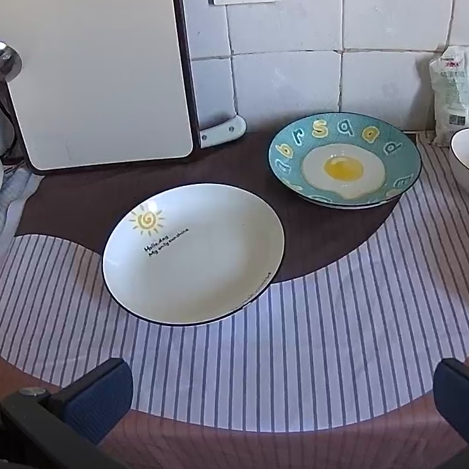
Q: Take the teal fried-egg plate located at 344,167 as the reference point: in the frame, is the cutting board located at 89,51 up or down from it?
A: down
B: up
A: B
Q: Horizontal direction for moving the teal fried-egg plate located at 344,167 to the cutting board located at 89,51? (left/right)
A: right
B: left
A: B
Q: Image-space vertical direction of the white sun plate located at 193,253 relative to the teal fried-egg plate located at 344,167: up or down?
A: up
B: down
A: B
Q: I need the teal fried-egg plate located at 344,167 at the white sun plate located at 193,253. Do I move it left or right in the picture?
A: left
B: right
A: A
